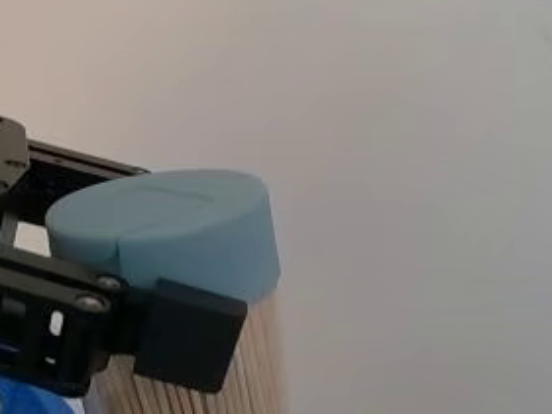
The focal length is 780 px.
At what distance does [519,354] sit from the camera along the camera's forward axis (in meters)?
0.392

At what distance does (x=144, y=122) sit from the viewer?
568mm

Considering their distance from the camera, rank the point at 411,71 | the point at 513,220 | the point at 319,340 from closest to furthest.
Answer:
1. the point at 513,220
2. the point at 411,71
3. the point at 319,340

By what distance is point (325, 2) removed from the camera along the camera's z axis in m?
0.468

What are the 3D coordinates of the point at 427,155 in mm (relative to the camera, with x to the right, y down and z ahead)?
(80, -27, 426)

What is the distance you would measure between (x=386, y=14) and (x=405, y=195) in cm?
10.2

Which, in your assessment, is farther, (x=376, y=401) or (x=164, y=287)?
(x=376, y=401)

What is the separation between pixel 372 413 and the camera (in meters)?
0.444

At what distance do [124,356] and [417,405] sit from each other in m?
0.300

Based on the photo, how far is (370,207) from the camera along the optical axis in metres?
0.447

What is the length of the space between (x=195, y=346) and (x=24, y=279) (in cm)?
3.4

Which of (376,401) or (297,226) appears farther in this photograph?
(297,226)

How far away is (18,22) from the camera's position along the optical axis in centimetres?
67.8

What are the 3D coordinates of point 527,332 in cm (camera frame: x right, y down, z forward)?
(12.2, 6.2, 39.0)

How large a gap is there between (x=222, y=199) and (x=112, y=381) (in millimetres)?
45

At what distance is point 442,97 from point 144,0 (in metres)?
0.255

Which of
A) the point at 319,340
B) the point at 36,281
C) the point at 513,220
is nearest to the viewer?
the point at 36,281

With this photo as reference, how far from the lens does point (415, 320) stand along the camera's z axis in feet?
1.404

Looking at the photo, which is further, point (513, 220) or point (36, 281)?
point (513, 220)

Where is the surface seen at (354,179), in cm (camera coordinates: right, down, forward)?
(4.4, -1.6, 45.4)

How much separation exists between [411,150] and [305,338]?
132 millimetres

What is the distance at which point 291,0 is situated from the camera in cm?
48.4

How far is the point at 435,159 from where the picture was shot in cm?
42.3
